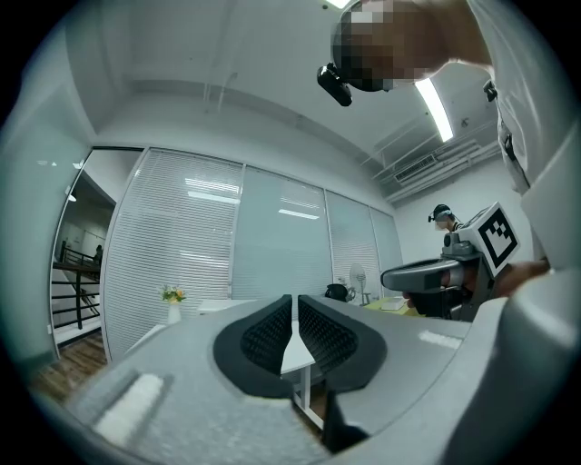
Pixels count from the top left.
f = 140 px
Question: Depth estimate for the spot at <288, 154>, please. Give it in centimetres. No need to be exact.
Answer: Around 174 centimetres.

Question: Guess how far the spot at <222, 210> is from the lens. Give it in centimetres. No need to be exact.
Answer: 118 centimetres from the camera.

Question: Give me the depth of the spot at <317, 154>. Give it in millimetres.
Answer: Close to 2043 millimetres.

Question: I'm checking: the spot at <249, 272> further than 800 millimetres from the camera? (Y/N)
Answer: Y

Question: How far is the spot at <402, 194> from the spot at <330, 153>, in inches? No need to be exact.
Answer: It's about 72 inches.

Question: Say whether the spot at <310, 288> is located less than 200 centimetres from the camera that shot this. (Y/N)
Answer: Y

